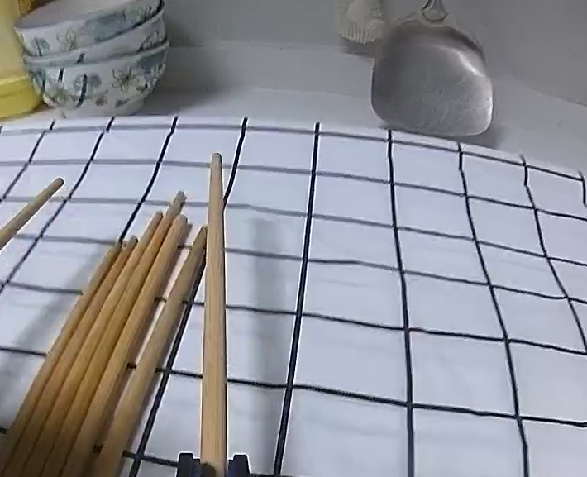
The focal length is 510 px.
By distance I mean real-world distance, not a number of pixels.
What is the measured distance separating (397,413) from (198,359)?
0.261ft

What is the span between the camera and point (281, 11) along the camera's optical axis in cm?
42.1

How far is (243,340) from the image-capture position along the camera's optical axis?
0.656 ft

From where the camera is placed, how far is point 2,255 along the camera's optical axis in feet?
0.774

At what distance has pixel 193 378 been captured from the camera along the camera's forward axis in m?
0.183

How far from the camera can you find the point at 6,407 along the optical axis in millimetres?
162

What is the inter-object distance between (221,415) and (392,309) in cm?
11.6

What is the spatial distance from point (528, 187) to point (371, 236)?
13.0cm

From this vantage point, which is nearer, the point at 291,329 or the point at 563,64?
the point at 291,329

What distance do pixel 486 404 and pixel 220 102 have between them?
1.071 ft

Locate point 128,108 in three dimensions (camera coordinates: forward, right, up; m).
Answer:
(0.379, -0.124, 0.107)

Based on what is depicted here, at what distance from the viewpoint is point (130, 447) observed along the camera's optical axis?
155 mm

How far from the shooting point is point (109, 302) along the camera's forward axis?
0.677 feet

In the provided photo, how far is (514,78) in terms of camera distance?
1.440 feet

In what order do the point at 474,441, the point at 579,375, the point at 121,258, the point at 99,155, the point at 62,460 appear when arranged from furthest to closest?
the point at 99,155 > the point at 121,258 > the point at 579,375 > the point at 474,441 > the point at 62,460

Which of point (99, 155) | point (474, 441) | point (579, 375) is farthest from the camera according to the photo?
point (99, 155)

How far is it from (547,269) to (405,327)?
11.0 cm

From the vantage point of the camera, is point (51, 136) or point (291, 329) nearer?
point (291, 329)

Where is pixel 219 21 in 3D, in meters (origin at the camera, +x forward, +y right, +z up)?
(0.427, -0.058, 0.199)

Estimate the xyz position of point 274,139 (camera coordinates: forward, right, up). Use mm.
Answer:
(324, -11, 64)

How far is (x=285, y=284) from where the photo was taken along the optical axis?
0.752ft

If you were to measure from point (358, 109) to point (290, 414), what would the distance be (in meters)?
0.314

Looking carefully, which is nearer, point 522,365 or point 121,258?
point 522,365
